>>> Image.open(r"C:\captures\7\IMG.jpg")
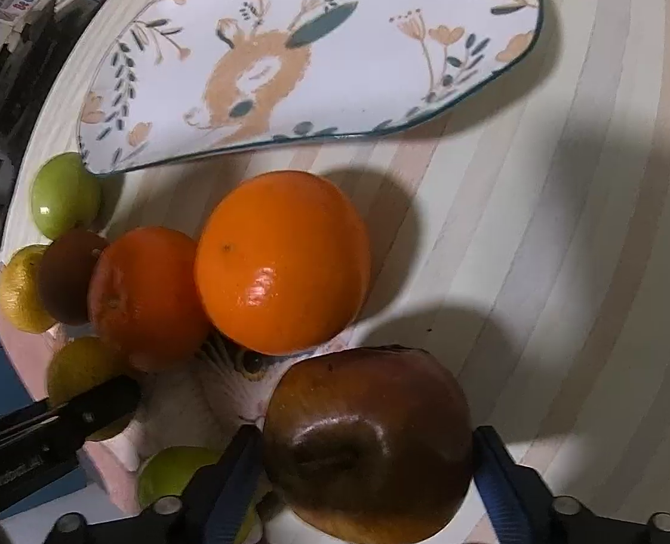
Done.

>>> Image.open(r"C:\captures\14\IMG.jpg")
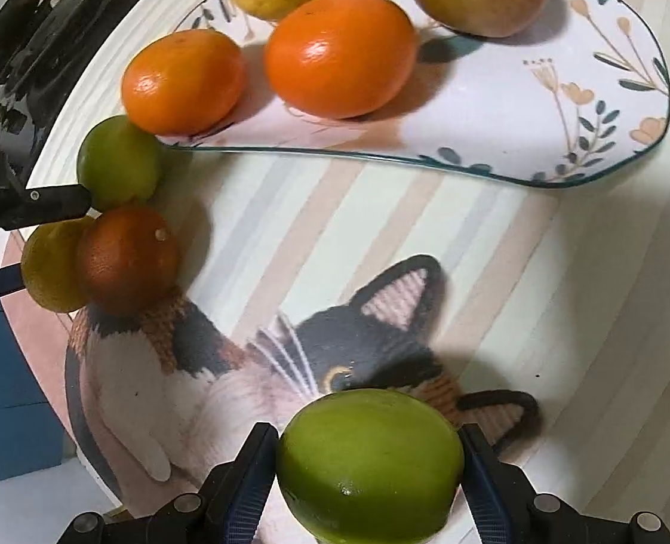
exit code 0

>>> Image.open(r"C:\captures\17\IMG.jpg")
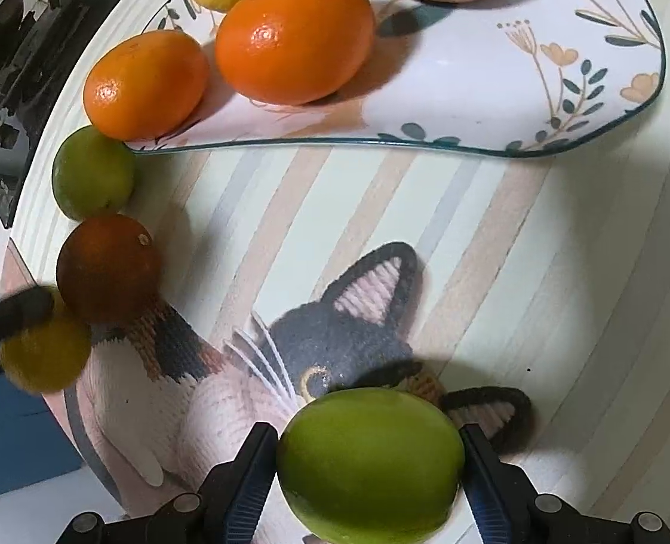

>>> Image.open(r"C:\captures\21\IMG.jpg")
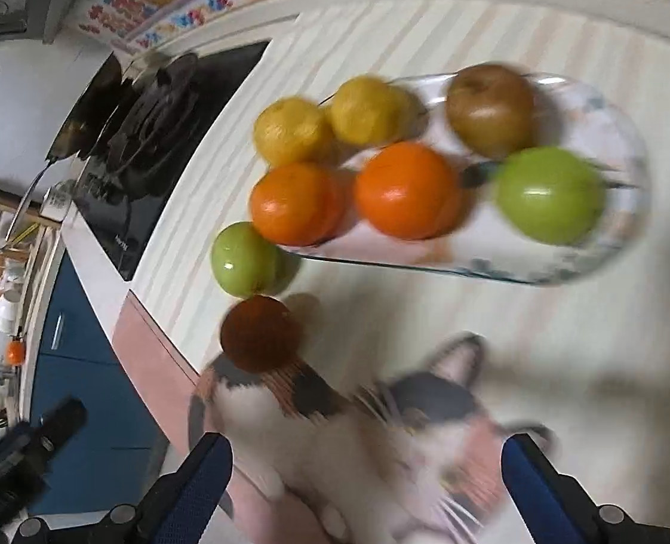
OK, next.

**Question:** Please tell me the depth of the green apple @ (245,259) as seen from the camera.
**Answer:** 265 millimetres

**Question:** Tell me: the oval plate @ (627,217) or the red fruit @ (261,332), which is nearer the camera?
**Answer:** the oval plate

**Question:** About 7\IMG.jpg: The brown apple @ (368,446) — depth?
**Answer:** 82 millimetres

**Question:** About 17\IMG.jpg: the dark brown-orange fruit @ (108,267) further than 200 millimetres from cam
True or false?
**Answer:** false

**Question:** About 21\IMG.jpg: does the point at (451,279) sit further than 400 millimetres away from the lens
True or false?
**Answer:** false

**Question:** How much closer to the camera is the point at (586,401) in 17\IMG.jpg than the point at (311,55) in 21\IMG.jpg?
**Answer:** 290 millimetres

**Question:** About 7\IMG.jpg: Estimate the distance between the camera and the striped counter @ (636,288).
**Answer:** 103 millimetres

